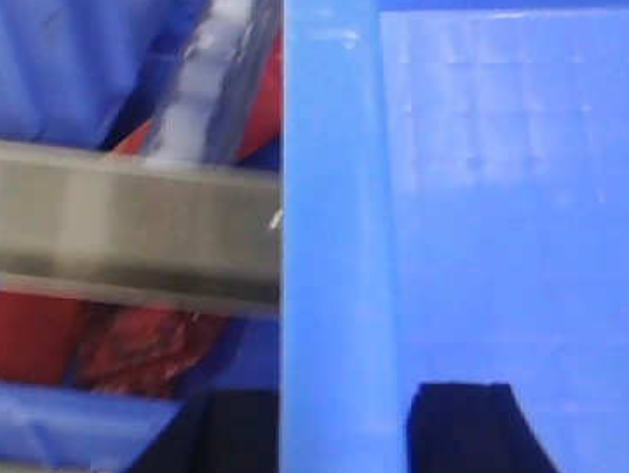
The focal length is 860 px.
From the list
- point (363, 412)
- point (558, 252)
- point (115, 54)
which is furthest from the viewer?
point (115, 54)

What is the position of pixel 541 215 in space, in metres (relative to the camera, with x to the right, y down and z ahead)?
(0.076, -0.007, 0.286)

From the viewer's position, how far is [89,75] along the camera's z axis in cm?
38.0

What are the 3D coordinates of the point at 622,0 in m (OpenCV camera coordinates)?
(0.111, -0.085, 0.305)

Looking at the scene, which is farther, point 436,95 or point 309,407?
point 436,95

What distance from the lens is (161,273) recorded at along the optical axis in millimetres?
432

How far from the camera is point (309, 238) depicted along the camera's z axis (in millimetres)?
104

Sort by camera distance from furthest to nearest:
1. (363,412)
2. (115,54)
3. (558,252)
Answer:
(115,54), (558,252), (363,412)

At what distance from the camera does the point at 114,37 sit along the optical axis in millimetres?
388

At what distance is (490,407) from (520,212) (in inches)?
7.70

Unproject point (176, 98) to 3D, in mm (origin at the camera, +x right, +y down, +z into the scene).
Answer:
(-70, -70, 436)

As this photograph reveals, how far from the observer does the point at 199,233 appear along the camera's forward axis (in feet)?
1.329

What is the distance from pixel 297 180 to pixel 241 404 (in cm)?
2.9

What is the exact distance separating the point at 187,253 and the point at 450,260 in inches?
6.48

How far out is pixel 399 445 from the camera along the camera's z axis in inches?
3.97

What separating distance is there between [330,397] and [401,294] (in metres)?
0.201

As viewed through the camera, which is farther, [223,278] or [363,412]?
[223,278]

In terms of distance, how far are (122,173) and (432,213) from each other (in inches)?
6.17

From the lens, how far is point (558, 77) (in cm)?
30.3

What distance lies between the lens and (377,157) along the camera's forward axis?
0.110 m

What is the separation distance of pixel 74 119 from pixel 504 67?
0.193 metres

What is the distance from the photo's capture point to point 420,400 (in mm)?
106

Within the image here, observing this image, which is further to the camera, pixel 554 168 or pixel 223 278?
pixel 223 278
